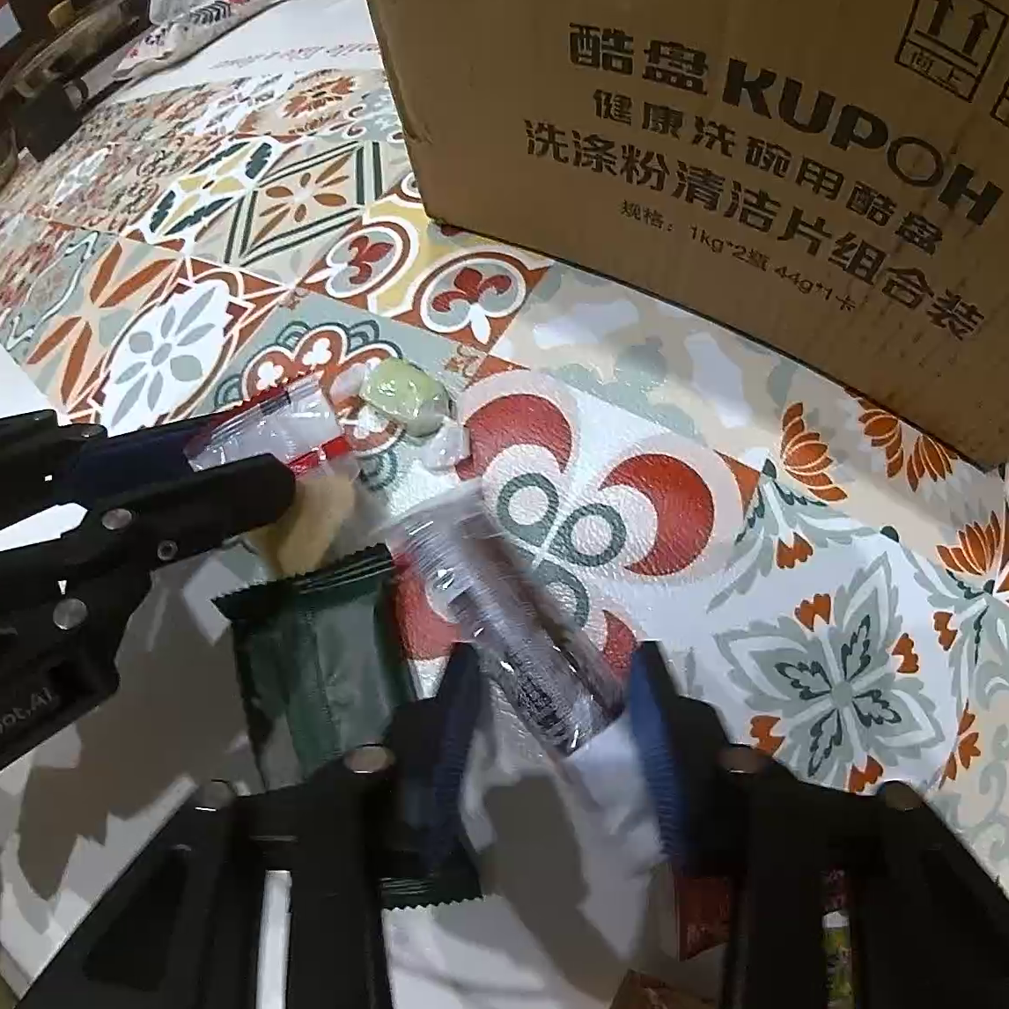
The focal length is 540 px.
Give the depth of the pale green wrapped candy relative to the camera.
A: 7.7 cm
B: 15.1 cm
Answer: B
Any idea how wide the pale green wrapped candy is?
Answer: 1.8 cm.
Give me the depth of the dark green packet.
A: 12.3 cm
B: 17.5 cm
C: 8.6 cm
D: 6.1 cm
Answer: A
